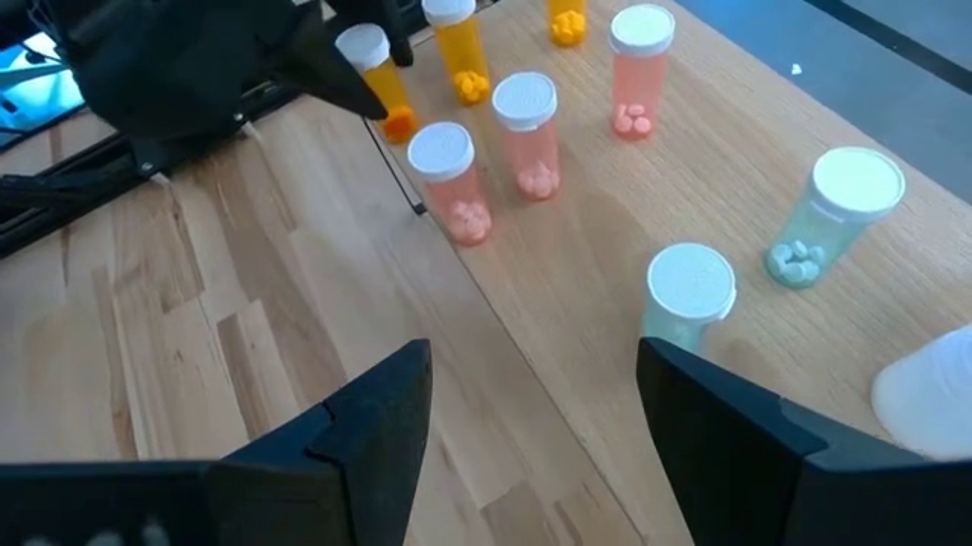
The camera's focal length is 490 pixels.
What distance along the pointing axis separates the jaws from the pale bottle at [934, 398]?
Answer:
4.4 centimetres
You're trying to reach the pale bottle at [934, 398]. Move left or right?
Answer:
Right
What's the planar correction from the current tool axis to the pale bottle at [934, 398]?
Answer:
13.8 centimetres right / 4.2 centimetres down
